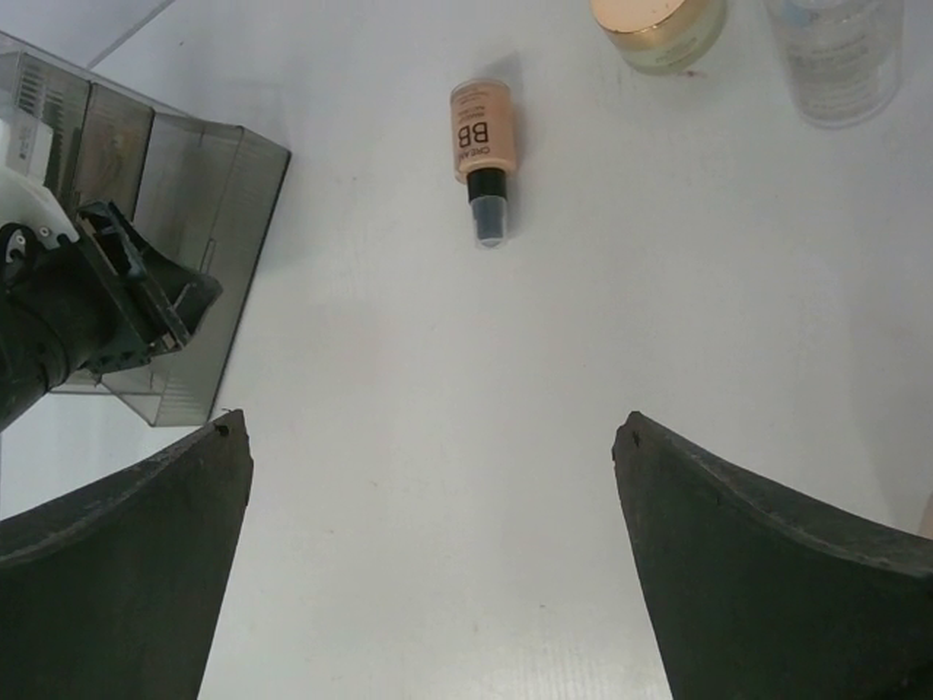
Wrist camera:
The tan bottle located at (483, 123): how wide in centimetres? Digits only.
3.5

Give me the depth of the gold-lidded jar. Use centimetres. Digits only.
29.6

Could you estimate how far the tan bottle located at (483, 123) is from the camera in centimetres? Digits only.
35.6

